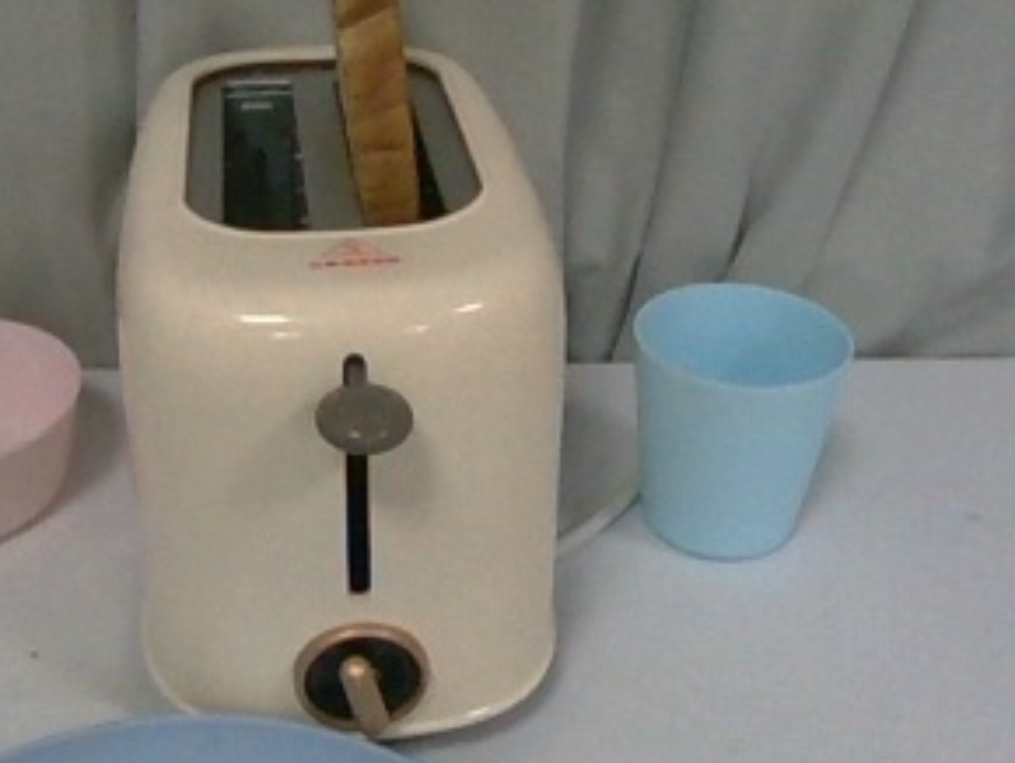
<question>To turn away from the cream toaster, should the wrist camera pan right or left?
a. right b. left</question>
<answer>a</answer>
<question>Would the test x > width / 2 evaluate to true for the cream toaster?
a. yes b. no</question>
<answer>b</answer>
